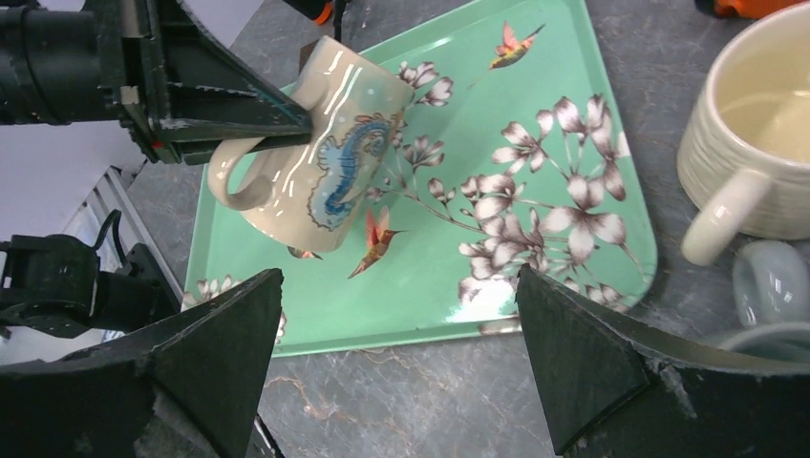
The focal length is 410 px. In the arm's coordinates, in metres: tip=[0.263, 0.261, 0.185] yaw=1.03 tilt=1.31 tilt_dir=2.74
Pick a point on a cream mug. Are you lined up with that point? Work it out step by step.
Cream mug: at (743, 155)
Spot straight below the gripper: (504, 334)
Gap right in the picture ≈ 0.135 m
Gap up in the picture ≈ 0.066 m
Picture right, in the arm's axes = (cos(yaw), sin(yaw)) = (cos(1.03), sin(1.03)) = (0.515, 0.857)
Picture up, in the arm's axes = (-sin(yaw), cos(yaw)) = (-0.857, 0.515)
Move = gap right · picture right + gap up · picture up = 0.135 · (0.515, 0.857) + 0.066 · (-0.857, 0.515) = (0.013, 0.150) m
New position = tip + move = (0.263, 0.261) + (0.013, 0.150) = (0.276, 0.411) m
Length of the move = √(0.013² + 0.150²) = 0.151 m
Lined up (within 0.02 m)? 0.151 ≥ 0.02, so no
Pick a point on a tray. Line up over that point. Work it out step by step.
Tray: at (507, 188)
Spot straight below the gripper: (504, 334)
Gap right in the picture ≈ 0.010 m
Gap up in the picture ≈ 0.115 m
Picture right, in the arm's axes = (cos(yaw), sin(yaw)) = (cos(1.03), sin(1.03)) = (0.515, 0.857)
Picture up, in the arm's axes = (-sin(yaw), cos(yaw)) = (-0.857, 0.515)
Move = gap right · picture right + gap up · picture up = 0.010 · (0.515, 0.857) + 0.115 · (-0.857, 0.515) = (-0.093, 0.068) m
New position = tip + move = (0.263, 0.261) + (-0.093, 0.068) = (0.170, 0.329) m
Length of the move = √((-0.093)² + 0.068²) = 0.115 m
Lined up already (within 0.02 m)? 0.115 ≥ 0.02, so no
